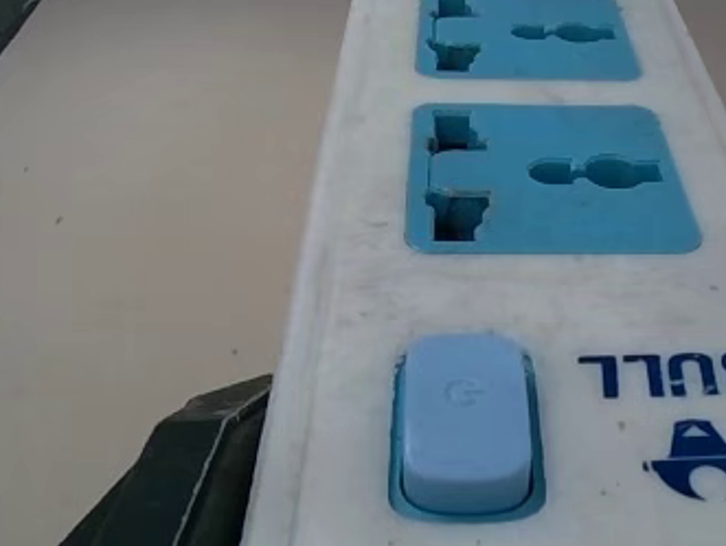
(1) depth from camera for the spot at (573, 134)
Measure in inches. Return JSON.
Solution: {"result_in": 4.1}
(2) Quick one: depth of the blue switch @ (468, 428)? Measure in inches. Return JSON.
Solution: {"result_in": 2.6}
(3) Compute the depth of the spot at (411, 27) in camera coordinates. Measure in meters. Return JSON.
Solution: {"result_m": 0.129}
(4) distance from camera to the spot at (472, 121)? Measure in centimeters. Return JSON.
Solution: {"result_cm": 10.6}
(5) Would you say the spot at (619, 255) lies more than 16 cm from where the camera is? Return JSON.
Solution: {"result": false}
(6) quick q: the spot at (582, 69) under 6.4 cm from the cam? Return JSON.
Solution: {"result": false}
